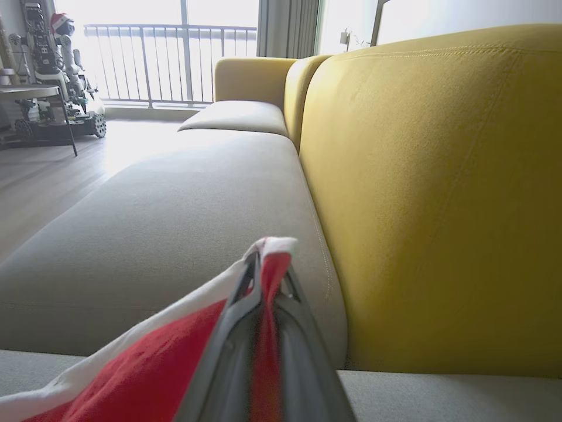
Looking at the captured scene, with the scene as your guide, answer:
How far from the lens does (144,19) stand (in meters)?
2.492

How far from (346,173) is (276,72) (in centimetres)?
169.9

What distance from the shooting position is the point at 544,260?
0.268 m

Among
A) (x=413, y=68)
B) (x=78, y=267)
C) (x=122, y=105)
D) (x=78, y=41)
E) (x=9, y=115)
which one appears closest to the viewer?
(x=413, y=68)

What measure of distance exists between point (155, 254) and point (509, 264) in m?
0.443

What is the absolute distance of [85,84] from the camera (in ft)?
6.943

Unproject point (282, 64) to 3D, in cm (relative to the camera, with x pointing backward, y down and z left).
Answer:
(-193.0, -97.5, -1.2)

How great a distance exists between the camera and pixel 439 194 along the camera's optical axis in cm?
27.8

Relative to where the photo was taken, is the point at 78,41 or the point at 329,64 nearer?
the point at 329,64

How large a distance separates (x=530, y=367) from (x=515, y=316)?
8.5cm

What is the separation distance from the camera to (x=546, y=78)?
9.00 inches

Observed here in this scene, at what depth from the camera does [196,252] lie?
460 millimetres

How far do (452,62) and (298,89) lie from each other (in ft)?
3.376

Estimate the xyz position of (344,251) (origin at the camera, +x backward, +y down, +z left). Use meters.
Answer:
(-0.469, 0.064, -0.100)

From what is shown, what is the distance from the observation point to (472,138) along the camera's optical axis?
0.832 ft

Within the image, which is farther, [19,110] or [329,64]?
[19,110]

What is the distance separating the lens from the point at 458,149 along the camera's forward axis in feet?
0.858
